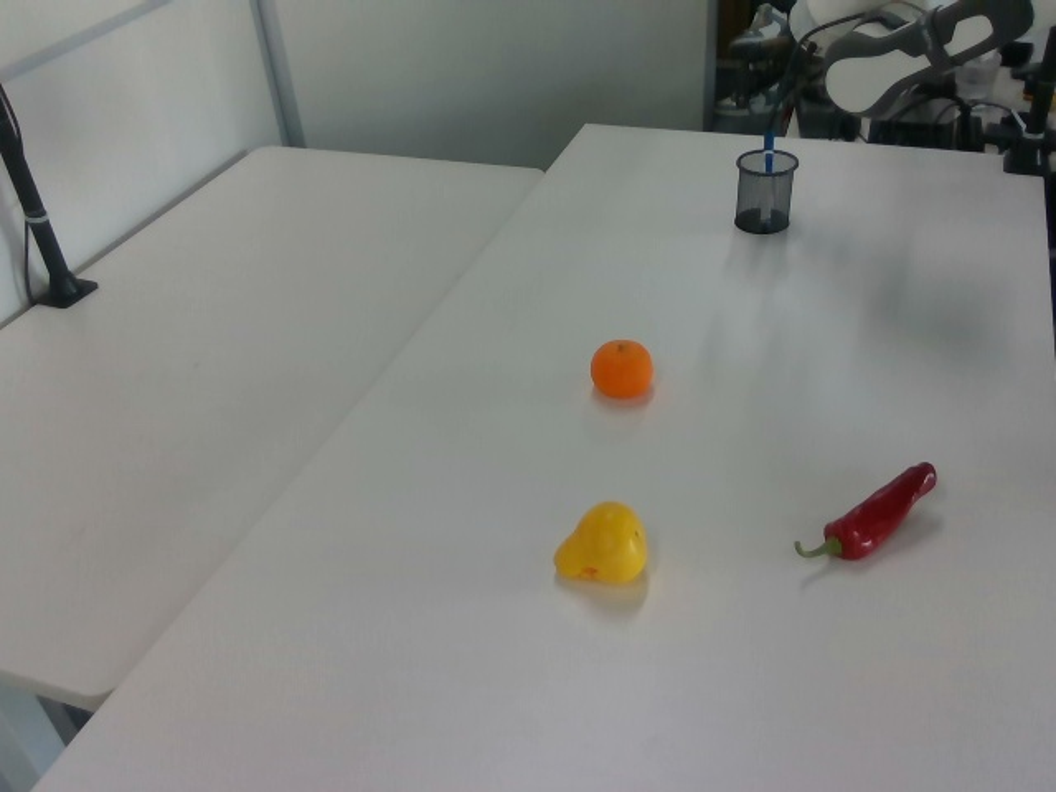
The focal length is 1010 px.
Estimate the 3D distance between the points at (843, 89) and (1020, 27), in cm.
20.3
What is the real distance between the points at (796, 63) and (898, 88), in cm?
22.4
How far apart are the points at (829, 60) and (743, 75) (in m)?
0.22
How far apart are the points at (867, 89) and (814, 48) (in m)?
0.16
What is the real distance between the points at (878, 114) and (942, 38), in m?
0.13
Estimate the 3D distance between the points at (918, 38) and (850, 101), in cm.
10.9
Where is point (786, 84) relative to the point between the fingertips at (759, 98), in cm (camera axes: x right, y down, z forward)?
3.5, -1.5, -1.3
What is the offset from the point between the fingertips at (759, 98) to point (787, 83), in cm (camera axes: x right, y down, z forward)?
3.6, -1.6, -1.8
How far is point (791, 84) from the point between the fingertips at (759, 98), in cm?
4.8
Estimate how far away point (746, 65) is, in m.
1.35
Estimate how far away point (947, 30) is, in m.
1.04
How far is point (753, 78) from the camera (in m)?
1.35
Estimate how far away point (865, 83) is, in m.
1.13
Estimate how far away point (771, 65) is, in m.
1.35
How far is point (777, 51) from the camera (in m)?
1.33
